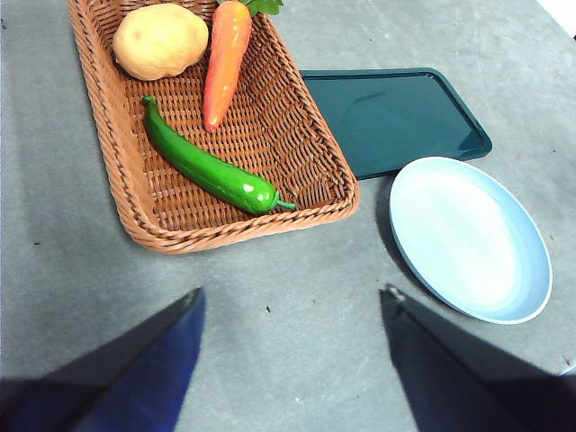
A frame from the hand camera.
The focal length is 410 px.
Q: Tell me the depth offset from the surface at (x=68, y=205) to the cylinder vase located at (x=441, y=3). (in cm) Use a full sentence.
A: I don't see the cylinder vase anywhere in the frame.
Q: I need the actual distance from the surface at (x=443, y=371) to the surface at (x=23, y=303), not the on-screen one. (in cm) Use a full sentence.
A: The real-world distance between the surface at (x=443, y=371) and the surface at (x=23, y=303) is approximately 28.4 cm.
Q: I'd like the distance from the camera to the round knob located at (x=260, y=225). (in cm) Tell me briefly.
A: I can't find the round knob in this picture.
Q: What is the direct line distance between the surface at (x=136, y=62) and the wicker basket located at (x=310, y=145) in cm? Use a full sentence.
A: The straight-line distance between the surface at (x=136, y=62) and the wicker basket located at (x=310, y=145) is 17.5 cm.
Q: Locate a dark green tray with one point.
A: (x=386, y=118)
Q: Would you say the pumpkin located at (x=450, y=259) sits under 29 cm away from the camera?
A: I'd need a view that shows the pumpkin, and this one doesn't.
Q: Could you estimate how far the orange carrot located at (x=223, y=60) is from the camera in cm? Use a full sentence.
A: The image puts the orange carrot located at (x=223, y=60) at a depth of 40.5 cm.
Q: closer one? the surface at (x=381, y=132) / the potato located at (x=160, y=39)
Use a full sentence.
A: Of the two, the surface at (x=381, y=132) and the potato located at (x=160, y=39), the one nearest the camera is the potato located at (x=160, y=39).
